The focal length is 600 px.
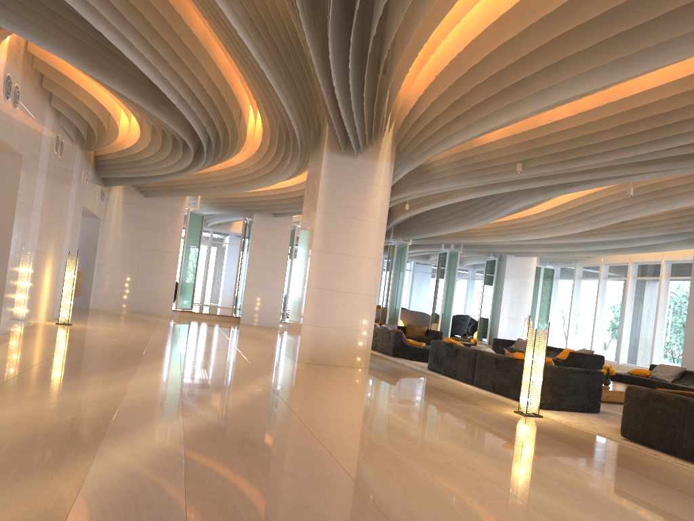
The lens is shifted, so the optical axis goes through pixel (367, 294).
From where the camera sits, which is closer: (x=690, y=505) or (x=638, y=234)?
(x=690, y=505)

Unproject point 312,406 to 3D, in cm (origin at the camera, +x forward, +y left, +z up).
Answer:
(602, 56, -111)

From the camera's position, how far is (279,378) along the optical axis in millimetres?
7715

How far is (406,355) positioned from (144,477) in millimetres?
9946

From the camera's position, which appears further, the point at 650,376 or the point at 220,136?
the point at 650,376

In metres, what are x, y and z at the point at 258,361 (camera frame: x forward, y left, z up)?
(9.30, 1.69, -1.03)

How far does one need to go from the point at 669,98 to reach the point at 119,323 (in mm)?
11289

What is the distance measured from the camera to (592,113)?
25.9 feet

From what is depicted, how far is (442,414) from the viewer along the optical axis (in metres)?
6.55

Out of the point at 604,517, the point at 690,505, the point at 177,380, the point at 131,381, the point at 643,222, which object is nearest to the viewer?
the point at 604,517

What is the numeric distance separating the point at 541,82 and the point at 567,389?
3.85 m

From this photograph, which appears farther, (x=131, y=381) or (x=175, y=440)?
(x=131, y=381)

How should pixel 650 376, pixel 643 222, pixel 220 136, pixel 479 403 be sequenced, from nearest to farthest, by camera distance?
pixel 479 403 → pixel 220 136 → pixel 650 376 → pixel 643 222

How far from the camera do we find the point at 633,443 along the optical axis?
613 centimetres

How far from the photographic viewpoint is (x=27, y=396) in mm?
4880

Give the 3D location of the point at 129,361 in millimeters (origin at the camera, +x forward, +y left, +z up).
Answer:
(7613, 3024, -835)

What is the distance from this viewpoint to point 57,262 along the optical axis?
39.8 feet

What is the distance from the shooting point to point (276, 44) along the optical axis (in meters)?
6.50

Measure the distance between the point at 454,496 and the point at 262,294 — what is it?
16.2 meters

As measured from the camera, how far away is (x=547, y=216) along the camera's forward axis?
15.0 meters

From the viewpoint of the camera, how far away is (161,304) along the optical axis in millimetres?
18606

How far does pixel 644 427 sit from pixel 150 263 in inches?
622

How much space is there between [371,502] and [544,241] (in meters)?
15.4
